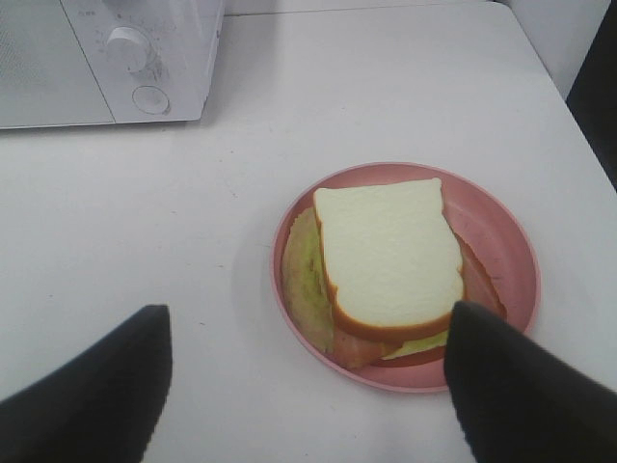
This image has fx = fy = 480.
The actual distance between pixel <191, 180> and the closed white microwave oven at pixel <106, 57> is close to 0.14 m.
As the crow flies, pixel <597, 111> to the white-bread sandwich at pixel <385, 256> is 0.39 m.
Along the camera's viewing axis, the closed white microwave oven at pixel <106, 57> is 0.46 m out.
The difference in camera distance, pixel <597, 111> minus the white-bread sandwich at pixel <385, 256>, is 0.22 m.
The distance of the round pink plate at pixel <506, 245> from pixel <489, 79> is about 0.26 m.
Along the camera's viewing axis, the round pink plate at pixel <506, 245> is 0.41 m out.
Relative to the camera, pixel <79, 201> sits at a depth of 0.48 m.
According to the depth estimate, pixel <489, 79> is 0.58 m from the camera.
